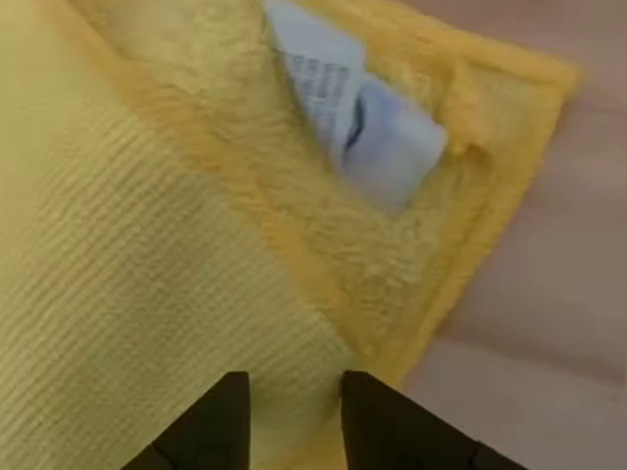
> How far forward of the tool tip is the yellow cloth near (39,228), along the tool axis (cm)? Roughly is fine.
Looks like 1 centimeter.
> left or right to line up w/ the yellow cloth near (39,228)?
Left, judging by the image.
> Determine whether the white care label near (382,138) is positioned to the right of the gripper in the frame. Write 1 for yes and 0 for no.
1
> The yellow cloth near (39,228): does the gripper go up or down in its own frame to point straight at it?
It's up in the gripper's frame.
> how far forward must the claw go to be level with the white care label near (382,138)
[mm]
Roughly 8 millimeters ahead of the tips.
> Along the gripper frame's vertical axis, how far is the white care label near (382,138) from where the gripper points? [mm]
It's 46 millimeters up.
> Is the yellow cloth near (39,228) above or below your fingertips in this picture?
In the picture, the yellow cloth near (39,228) is above the fingertips.
